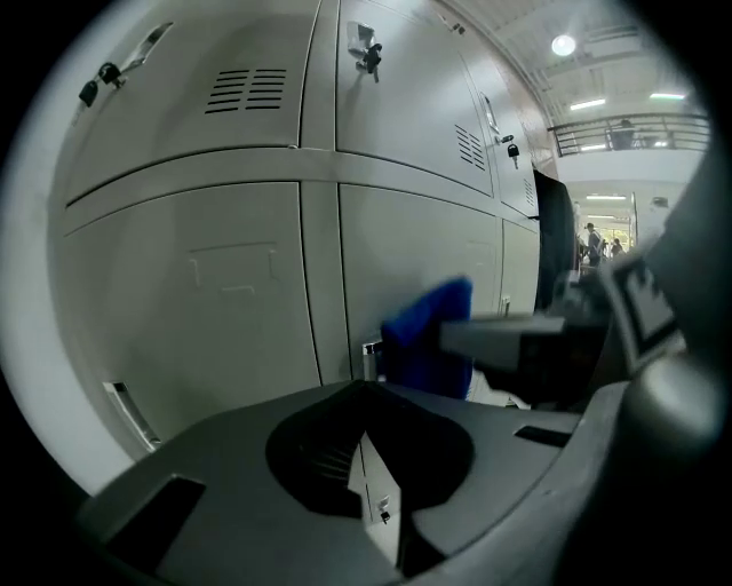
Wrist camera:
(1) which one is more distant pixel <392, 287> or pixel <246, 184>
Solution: pixel <392, 287>
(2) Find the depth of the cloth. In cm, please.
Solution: 13.3cm
